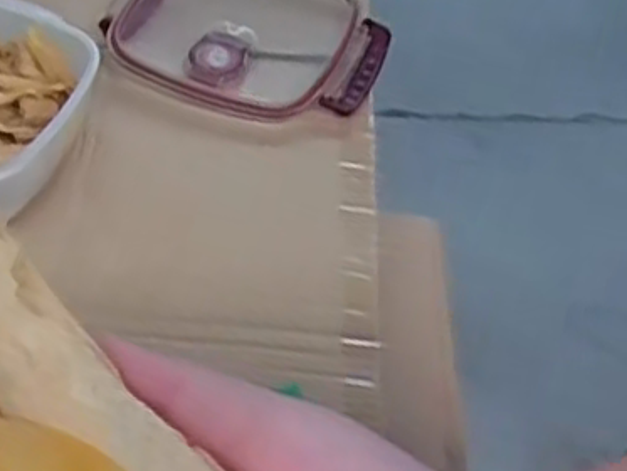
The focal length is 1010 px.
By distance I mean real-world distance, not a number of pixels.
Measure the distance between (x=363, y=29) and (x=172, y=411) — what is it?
19.53 inches

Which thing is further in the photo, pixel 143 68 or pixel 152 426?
pixel 143 68

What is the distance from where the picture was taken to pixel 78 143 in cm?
58.7

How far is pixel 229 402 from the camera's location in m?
0.25

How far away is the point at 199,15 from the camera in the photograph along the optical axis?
2.315 feet

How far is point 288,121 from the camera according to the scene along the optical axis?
25.80 inches

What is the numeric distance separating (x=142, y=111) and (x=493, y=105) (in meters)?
0.70

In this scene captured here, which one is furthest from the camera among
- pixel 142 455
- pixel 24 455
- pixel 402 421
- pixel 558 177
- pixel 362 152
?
pixel 558 177

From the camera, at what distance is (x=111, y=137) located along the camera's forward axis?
61.8 cm

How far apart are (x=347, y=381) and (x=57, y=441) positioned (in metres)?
0.31

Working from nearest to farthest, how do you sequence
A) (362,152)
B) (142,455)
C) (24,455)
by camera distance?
(142,455) < (24,455) < (362,152)

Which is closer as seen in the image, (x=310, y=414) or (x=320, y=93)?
(x=310, y=414)

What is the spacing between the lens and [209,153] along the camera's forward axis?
2.064ft

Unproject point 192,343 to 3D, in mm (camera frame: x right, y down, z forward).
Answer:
(-64, 57, 536)

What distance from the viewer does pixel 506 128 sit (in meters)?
1.28

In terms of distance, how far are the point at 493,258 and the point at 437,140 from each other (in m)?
0.17

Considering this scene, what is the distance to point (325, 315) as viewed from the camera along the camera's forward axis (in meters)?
0.56

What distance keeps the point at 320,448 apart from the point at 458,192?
3.582 feet

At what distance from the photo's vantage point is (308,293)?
22.44 inches

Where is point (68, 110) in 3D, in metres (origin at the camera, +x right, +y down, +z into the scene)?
(-0.147, -0.075, 0.597)

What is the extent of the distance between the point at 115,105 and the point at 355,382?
0.785 ft

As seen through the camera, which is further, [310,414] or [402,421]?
[402,421]

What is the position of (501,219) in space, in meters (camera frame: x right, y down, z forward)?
(0.241, -0.021, 1.329)
